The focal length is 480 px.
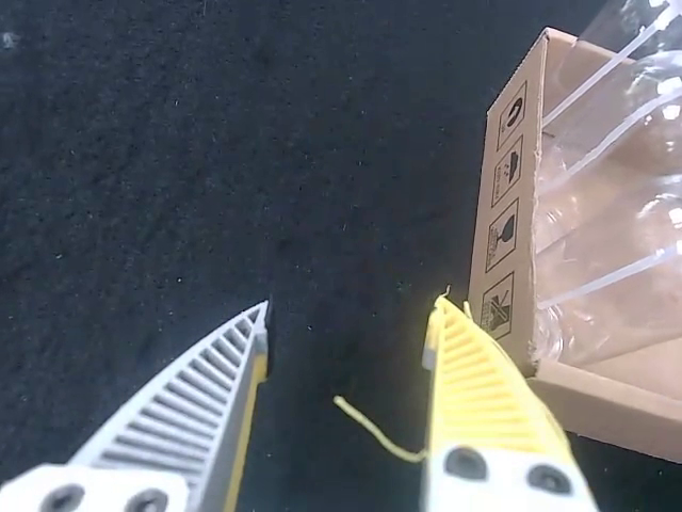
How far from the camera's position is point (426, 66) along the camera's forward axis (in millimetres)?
274

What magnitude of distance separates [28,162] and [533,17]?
0.995ft

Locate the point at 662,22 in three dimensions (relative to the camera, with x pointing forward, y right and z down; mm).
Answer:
(149, 103, -70)

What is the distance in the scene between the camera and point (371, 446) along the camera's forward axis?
0.567ft

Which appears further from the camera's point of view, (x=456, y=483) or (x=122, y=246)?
(x=122, y=246)

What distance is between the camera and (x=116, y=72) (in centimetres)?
23.2

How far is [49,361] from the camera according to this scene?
0.547 ft

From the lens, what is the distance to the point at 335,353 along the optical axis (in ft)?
0.612

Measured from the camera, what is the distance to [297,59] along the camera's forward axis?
0.847ft

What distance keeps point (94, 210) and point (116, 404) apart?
0.078 metres

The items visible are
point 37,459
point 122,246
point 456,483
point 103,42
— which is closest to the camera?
point 456,483

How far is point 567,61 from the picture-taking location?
7.64 inches

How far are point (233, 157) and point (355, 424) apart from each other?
0.414 ft

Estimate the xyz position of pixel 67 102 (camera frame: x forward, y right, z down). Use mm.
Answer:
(219, -117, -66)

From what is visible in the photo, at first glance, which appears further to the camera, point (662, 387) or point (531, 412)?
point (662, 387)

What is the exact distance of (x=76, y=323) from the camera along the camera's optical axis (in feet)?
0.572

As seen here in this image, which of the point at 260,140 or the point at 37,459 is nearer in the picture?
the point at 37,459

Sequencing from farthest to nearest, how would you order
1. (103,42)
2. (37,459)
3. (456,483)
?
1. (103,42)
2. (37,459)
3. (456,483)

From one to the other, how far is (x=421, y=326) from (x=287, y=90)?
0.136m

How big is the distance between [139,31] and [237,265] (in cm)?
14.0

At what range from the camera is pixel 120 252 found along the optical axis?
19.0 centimetres

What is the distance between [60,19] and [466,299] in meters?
0.238

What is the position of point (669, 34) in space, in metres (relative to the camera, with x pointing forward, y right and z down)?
(0.148, 0.105, -0.066)
